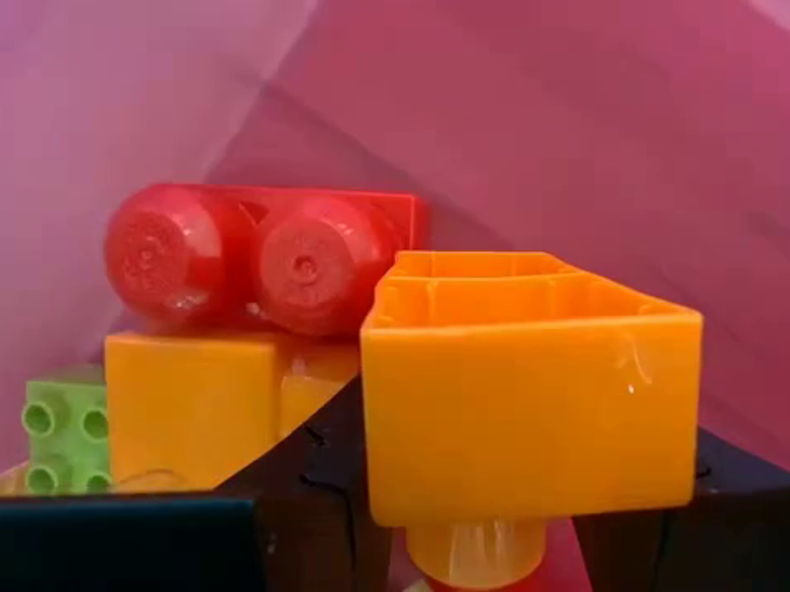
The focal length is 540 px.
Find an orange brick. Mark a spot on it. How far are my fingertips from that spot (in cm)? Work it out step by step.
Where the fingertips would meet: pixel (486, 386), depth ≈ 10.9 cm
Orange brick: pixel (527, 387), depth ≈ 5.6 cm
Ahead = object depth - fingertip depth = 5.6 - 10.9 = -5.3 cm
Right of the fingertips ≈ -0.1 cm
Down from the fingertips ≈ -0.9 cm
Total distance = √(ahead² + right² + down²) = √((-5.3)² + (-0.1)² + (-0.9)²) = 5.4 cm
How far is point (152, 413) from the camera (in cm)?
11.0
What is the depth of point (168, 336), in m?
0.11
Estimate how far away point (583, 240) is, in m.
0.13
